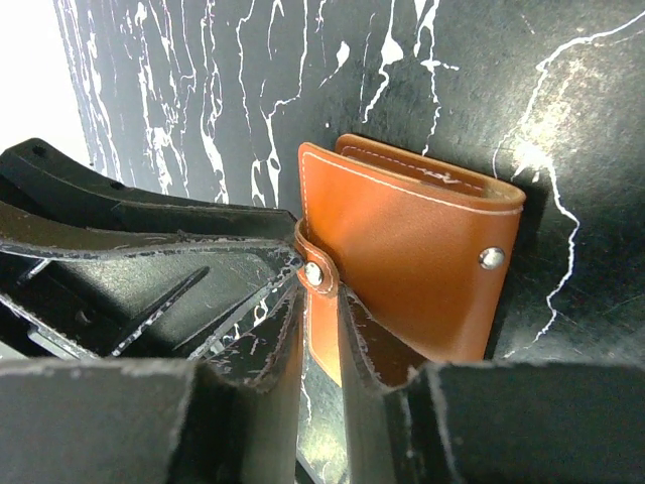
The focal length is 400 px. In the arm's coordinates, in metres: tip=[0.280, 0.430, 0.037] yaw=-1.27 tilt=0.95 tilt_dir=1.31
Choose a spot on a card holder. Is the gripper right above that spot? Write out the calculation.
Card holder: at (415, 231)
Where the gripper would land: (326, 295)
Error right in the picture ≈ 0.036 m
Error up in the picture ≈ 0.037 m
Picture right, in the arm's axes = (cos(yaw), sin(yaw)) = (cos(-1.27), sin(-1.27)) = (0.296, -0.955)
Picture up, in the arm's axes = (-sin(yaw), cos(yaw)) = (0.955, 0.296)
Move = error right × picture right + error up × picture up = 0.036 × (0.296, -0.955) + 0.037 × (0.955, 0.296) = (0.046, -0.023) m
Target = tip + move = (0.280, 0.430) + (0.046, -0.023) = (0.326, 0.407) m
Distance to move = √(0.046² + (-0.023)²) = 0.051 m
Lined up (within 0.02 m)? 0.051 ≥ 0.02, so no
